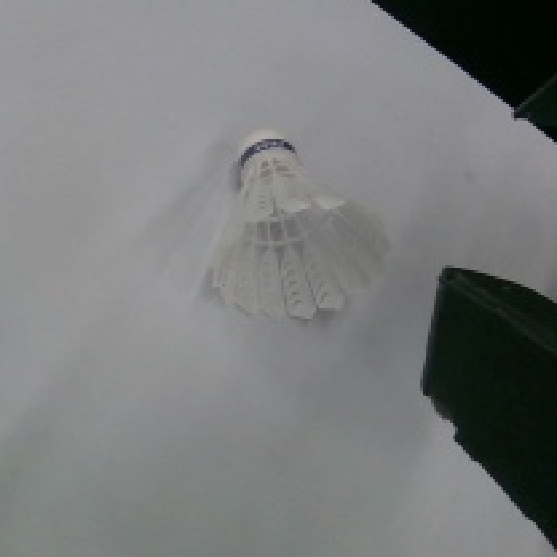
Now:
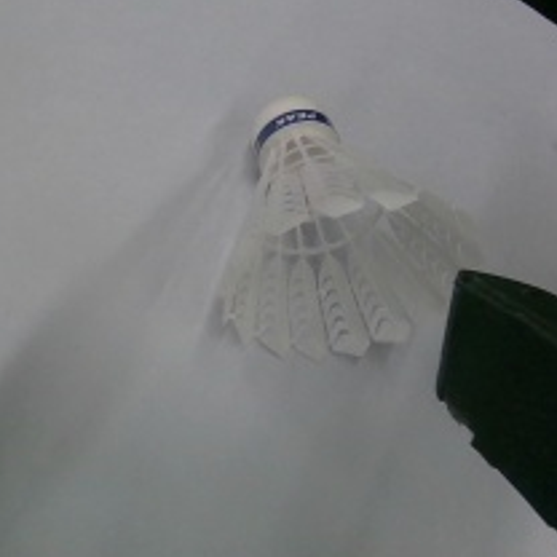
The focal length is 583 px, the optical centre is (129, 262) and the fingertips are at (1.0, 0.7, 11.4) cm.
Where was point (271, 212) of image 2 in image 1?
[249, 210]
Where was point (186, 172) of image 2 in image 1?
[186, 180]
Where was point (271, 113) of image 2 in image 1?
[252, 140]
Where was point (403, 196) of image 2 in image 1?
[339, 202]
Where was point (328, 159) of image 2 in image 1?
[290, 175]
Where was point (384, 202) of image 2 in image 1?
[329, 207]
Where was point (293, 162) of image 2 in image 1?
[265, 176]
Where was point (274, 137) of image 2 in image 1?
[253, 158]
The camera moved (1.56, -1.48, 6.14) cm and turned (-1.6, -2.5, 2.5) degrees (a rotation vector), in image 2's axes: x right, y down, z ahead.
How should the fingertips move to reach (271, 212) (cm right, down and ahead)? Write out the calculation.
Same point in image 1: (249, 210)
Lens distortion: small
With the camera's turn undone = (249, 210) rotated by (1.6, 2.5, -2.5) degrees = (273, 187)
Shift in y = 187 - 212 = -25 px
Pixels from centre = 187 - 262 = -75 px
Depth = (focal length * move down - pixels from centre * move ahead) / shift = (583 * (-1.48) - (-75) * 6.14) / (-25) = (-862.84 - (-460.5)) / (-25) = -402.34 / (-25) = 16.1 cm
Right of the camera = (x - centre x) * depth / focal length = (271 - 129) * 16.1 / 583 = 3.9 cm
Down from the camera = (y - centre y) * depth / focal length = (212 - 262) * 16.1 / 583 = -1.4 cm
Offset = (right, down, depth) - fingertips = (3.9, -1.4, 16.1) - (1.0, 0.7, 11.4) = (2.9, -2.1, 4.7) cm
If I closed now, would that point be between the fingertips? no
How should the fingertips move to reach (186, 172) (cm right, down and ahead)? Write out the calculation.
Same point in image 1: (186, 180)
Lens distortion: small
With the camera's turn undone = (186, 180) rotated by (1.6, 2.5, -2.5) degrees = (208, 160)
Shift in x = 208 - 186 = 22 px
Pixels from centre = 208 - 129 = 79 px
Depth = (focal length * move right - pixels from centre * move ahead) / shift = (583 * 1.56 - 79 * 6.14) / 22 = (909.48 - 485.06) / 22 = 424.42 / 22 = 19.3 cm
Right of the camera = (x - centre x) * depth / focal length = (186 - 129) * 19.3 / 583 = 1.9 cm
Down from the camera = (y - centre y) * depth / focal length = (172 - 262) * 19.3 / 583 = -3.0 cm
Offset = (right, down, depth) - fingertips = (1.9, -3.0, 19.3) - (1.0, 0.7, 11.4) = (0.9, -3.7, 7.9) cm
If I closed now, would that point be between the fingertips? no
